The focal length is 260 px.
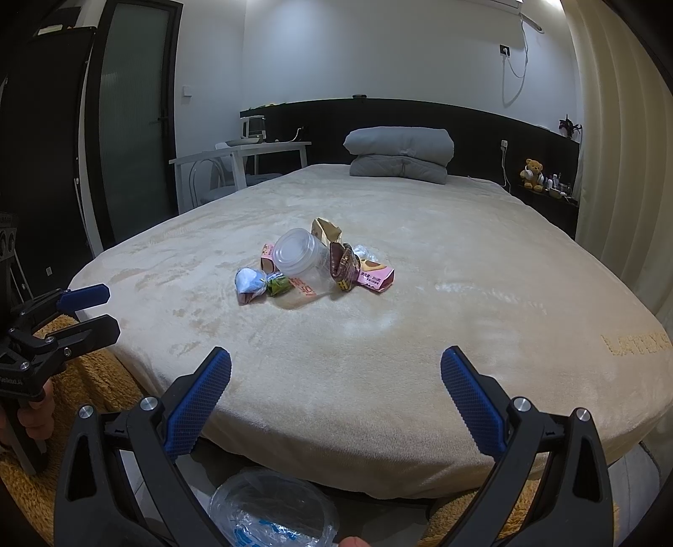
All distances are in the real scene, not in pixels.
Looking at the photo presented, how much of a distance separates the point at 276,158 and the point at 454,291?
2130 mm

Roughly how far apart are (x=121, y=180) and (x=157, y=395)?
4.798 ft

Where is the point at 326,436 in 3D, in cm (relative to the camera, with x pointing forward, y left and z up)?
(21.8, 0.7, -15.3)

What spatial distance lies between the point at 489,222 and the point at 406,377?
67.1 centimetres

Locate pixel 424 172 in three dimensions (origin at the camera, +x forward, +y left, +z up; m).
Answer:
(1.403, -0.550, 0.641)

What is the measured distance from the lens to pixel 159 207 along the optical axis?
139.5cm

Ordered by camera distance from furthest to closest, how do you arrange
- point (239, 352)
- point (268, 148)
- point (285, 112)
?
point (285, 112), point (268, 148), point (239, 352)

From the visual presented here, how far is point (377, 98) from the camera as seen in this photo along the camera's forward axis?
1.665 meters

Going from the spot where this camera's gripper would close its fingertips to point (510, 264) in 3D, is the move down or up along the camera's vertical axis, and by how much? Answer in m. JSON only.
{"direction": "up", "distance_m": 0.065}

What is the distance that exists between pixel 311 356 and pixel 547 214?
208.6 centimetres

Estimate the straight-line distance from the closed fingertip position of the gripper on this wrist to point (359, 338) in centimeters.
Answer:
16.6

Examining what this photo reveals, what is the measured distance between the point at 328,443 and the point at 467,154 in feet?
6.874

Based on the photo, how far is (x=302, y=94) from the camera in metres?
1.786

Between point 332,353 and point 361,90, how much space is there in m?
2.122

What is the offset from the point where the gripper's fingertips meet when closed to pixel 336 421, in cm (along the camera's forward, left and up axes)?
(9.3, -0.2, -10.1)

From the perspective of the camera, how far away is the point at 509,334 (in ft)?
0.897

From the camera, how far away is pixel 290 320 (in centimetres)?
31.6

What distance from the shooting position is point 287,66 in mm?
1669

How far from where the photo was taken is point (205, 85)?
1.414 metres

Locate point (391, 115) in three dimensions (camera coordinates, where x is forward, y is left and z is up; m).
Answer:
(1.680, -0.451, 1.267)

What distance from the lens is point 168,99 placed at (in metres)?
1.150

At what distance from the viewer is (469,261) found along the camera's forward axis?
1.473ft

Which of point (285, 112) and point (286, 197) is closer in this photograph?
point (286, 197)

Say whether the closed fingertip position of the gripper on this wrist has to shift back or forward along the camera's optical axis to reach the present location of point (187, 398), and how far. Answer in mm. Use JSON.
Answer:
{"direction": "back", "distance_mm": 57}

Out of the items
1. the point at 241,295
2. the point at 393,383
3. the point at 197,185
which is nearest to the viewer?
the point at 393,383
